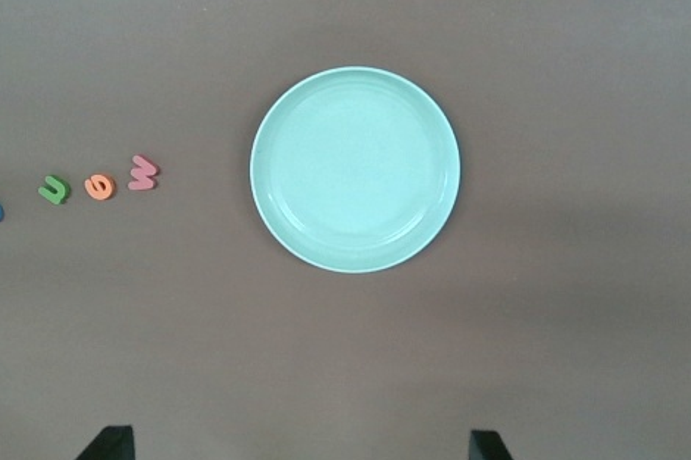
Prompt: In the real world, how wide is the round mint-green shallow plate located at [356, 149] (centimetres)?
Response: 19.8 cm

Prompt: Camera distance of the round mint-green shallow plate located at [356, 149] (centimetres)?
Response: 55.4 cm

